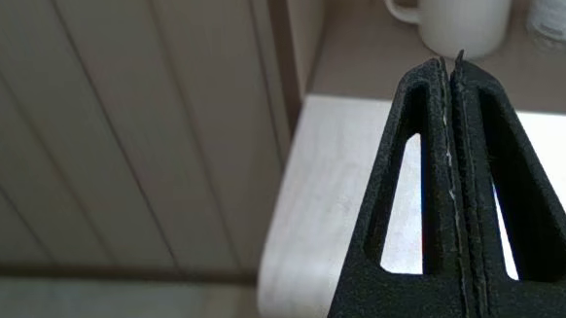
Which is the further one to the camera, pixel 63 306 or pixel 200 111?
pixel 63 306

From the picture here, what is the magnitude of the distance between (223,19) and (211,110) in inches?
6.87

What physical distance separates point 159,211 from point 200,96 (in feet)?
1.074

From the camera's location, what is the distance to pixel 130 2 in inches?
30.23

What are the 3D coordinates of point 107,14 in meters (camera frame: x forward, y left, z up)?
(0.795, 0.208, 0.176)

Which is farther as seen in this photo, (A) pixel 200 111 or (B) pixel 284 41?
(A) pixel 200 111

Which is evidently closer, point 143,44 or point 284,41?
point 284,41

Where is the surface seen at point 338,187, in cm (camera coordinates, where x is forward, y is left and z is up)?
(52.8, -4.7, -2.3)

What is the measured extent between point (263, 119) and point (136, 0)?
0.231 metres

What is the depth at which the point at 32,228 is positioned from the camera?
4.114 feet

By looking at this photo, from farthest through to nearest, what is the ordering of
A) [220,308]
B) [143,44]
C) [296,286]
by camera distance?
1. [220,308]
2. [143,44]
3. [296,286]

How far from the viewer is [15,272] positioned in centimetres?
141.7

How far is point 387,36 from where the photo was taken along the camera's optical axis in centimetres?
63.6

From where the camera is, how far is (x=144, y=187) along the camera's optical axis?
1086 millimetres

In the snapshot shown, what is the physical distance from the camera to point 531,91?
567mm

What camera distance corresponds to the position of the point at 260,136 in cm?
92.3

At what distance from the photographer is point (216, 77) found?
84.1 cm

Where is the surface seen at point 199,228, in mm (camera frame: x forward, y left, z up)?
(1163, 140, -118)

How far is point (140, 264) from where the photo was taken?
1.307 m

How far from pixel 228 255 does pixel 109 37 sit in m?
0.533

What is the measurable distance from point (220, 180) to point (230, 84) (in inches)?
9.11

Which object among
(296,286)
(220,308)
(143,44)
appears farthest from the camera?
(220,308)

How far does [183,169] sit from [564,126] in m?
0.636
